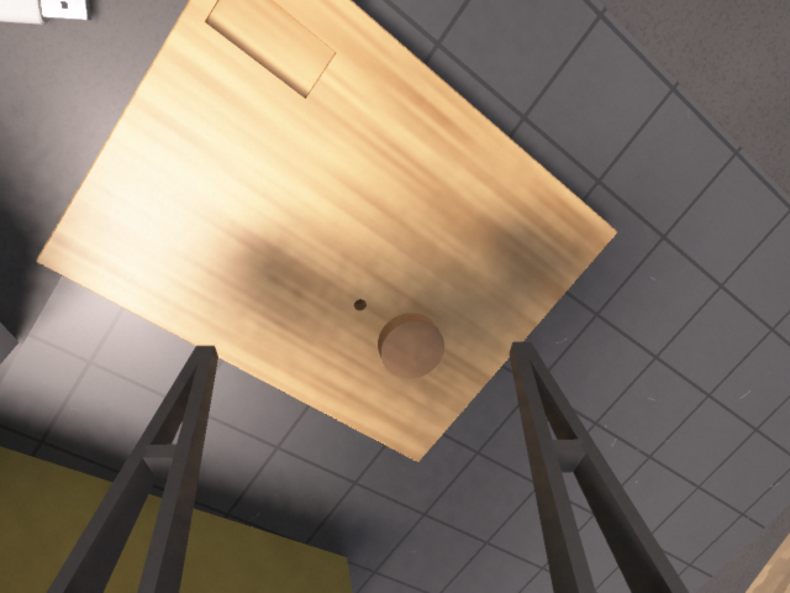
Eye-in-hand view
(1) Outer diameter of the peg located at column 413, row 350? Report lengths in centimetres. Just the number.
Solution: 2.4
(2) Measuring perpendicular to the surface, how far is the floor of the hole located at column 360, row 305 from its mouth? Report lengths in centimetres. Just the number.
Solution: 0.7
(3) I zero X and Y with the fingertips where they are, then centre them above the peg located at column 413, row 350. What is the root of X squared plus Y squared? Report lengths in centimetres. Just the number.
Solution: 4.1
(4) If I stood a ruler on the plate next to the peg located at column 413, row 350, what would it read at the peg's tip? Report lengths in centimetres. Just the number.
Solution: 0.7
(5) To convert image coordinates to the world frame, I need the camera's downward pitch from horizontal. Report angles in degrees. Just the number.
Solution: 64
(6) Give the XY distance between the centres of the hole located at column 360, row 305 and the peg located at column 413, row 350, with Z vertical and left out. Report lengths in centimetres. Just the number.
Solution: 2.5
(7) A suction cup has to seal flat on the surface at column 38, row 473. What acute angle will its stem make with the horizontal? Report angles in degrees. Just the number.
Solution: 0
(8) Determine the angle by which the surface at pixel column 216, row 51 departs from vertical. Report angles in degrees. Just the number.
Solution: 90
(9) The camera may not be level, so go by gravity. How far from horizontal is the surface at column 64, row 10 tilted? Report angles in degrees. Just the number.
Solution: 1
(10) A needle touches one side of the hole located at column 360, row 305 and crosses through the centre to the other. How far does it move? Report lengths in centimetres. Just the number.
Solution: 0.5
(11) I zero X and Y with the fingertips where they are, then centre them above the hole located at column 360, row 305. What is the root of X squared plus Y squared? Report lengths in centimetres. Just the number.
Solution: 1.7
